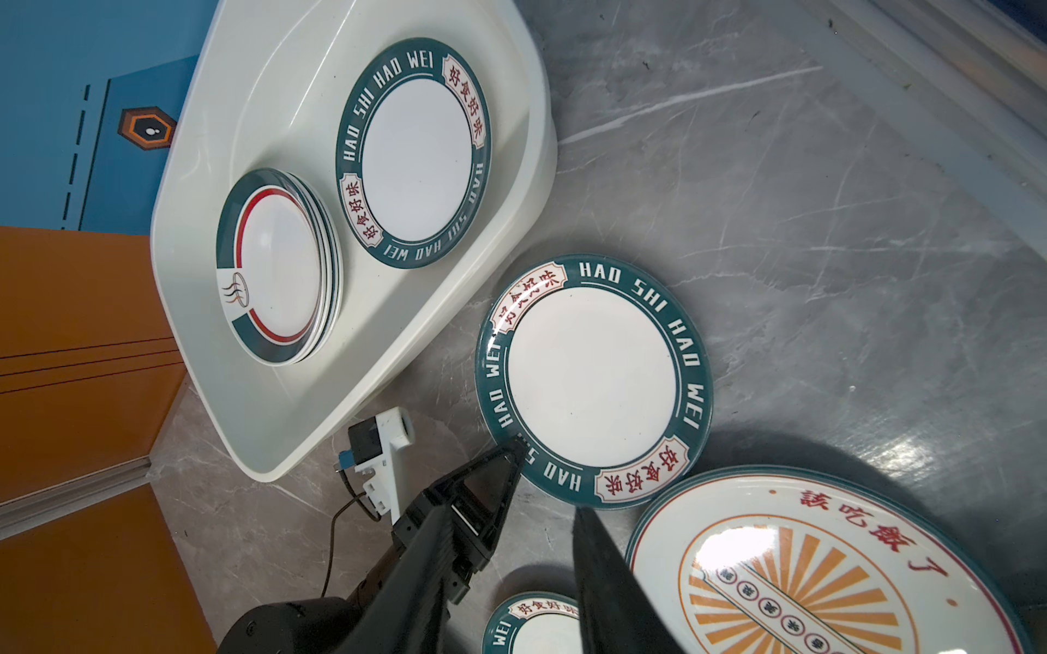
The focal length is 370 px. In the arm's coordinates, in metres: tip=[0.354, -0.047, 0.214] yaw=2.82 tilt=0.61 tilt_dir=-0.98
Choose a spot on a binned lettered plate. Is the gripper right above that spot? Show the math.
Binned lettered plate: at (412, 151)
Going straight down, the gripper lands at: (638, 363)
Offset right in the image ≈ -0.201 m
Offset up in the image ≈ 0.165 m
Image right, in the arm's axes = (cos(yaw), sin(yaw)) = (cos(2.82), sin(2.82)) = (-0.949, 0.316)
Image up, in the arm's axes = (-sin(yaw), cos(yaw)) = (-0.316, -0.949)
Move = offset right × image right + offset up × image up = -0.201 × (-0.949, 0.316) + 0.165 × (-0.316, -0.949) = (0.139, -0.220) m
New position = tip + move = (0.354, -0.047) + (0.139, -0.220) = (0.493, -0.267) m
Distance to move = √(0.139² + (-0.220)²) = 0.260 m
Lined up (within 0.02 m)? 0.260 ≥ 0.02, so no
